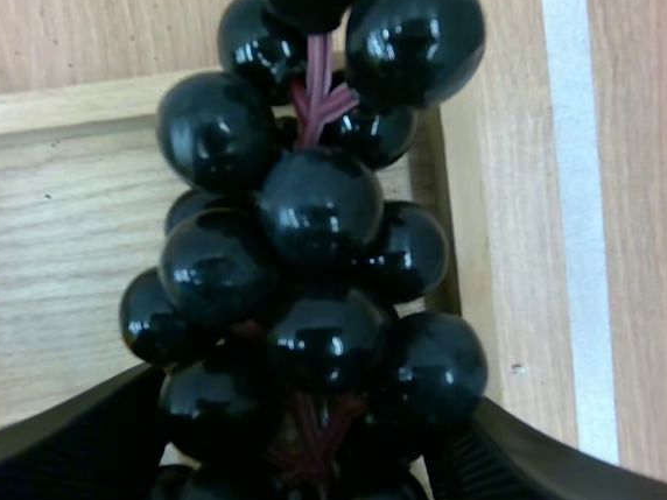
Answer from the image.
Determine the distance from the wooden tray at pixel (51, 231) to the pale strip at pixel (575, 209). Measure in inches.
about 5.5in

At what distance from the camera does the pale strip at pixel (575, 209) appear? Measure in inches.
about 4.9in

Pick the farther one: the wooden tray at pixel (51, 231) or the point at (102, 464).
the wooden tray at pixel (51, 231)

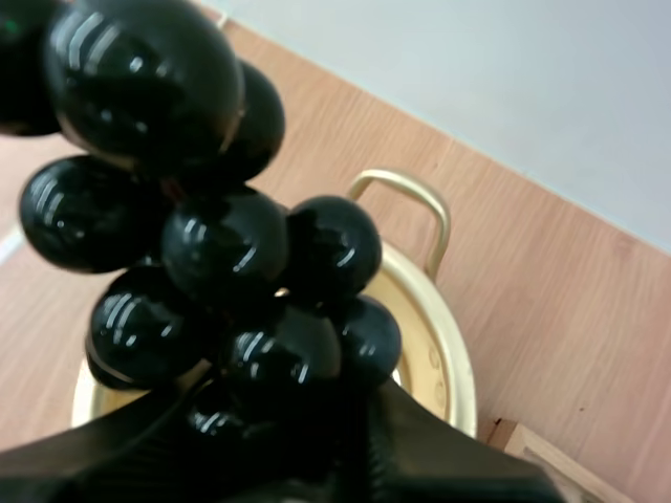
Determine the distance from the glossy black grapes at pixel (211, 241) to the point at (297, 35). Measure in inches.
about 10.9in

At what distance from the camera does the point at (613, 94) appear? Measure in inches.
about 7.8in

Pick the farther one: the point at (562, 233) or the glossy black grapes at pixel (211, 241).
the point at (562, 233)

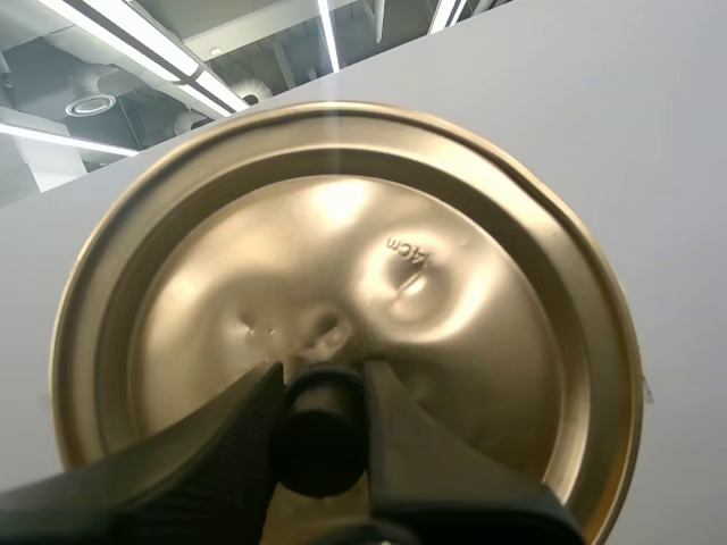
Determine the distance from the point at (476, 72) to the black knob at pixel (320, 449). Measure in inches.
about 12.0in

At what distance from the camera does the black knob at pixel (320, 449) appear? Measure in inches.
about 4.5in

